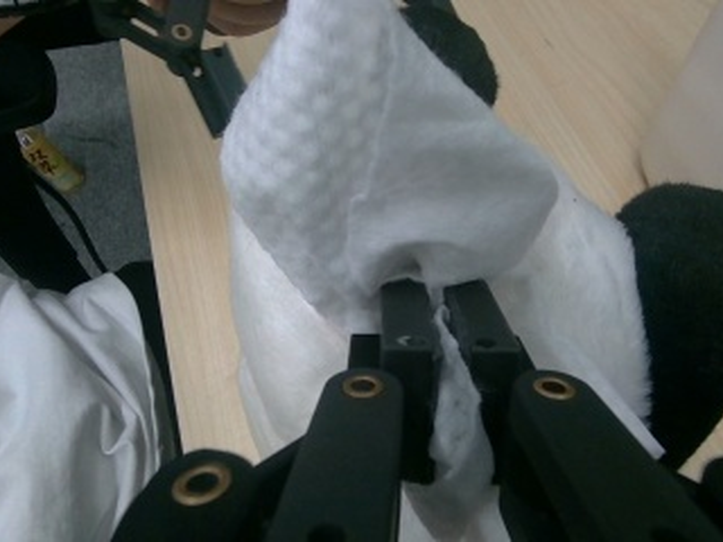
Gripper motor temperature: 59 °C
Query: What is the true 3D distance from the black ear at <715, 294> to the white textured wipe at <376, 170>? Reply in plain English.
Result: The vector from the black ear at <715, 294> to the white textured wipe at <376, 170> has a length of 10.2 centimeters.
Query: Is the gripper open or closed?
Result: The gripper is closed on the white cloth.
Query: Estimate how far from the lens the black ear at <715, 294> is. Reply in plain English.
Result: From the lens, the black ear at <715, 294> is about 12.6 centimeters away.
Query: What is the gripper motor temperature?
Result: 59 °C
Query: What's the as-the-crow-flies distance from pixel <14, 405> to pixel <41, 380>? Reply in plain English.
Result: The distance of pixel <14, 405> from pixel <41, 380> is about 2.2 centimeters.
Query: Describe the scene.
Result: A black gripper holds a white, textured cloth over a light wood table. Behind the cloth is a fuzzy white object with fuzzy black parts. To the left, a yellowish bottle sits on a grey floor, and part of a hand shows at the top.
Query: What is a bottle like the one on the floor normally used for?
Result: It is normally used to hold a liquid, such as a drink.
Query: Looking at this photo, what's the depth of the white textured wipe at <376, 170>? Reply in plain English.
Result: From the viewpoint of this photo, the white textured wipe at <376, 170> is 8.8 centimeters away.
